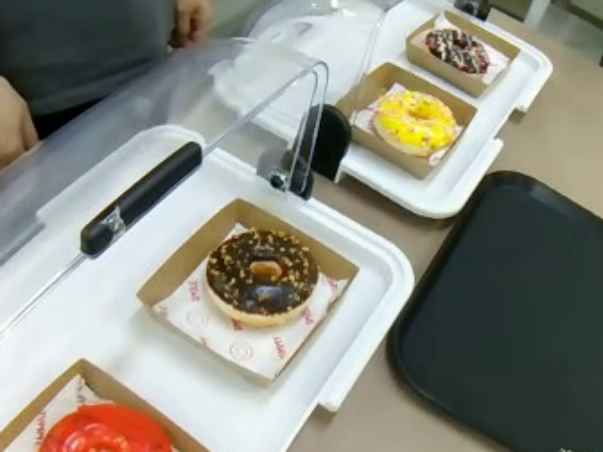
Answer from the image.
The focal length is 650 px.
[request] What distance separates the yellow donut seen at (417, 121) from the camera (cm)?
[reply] 72.1 cm
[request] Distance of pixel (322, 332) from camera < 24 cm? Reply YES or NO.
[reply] NO
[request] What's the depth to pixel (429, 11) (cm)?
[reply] 95.3 cm
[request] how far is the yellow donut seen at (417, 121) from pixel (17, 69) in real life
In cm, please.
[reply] 45.2 cm
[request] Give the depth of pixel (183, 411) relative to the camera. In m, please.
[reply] 0.464 m
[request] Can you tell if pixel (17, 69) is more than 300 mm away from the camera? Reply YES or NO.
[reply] YES
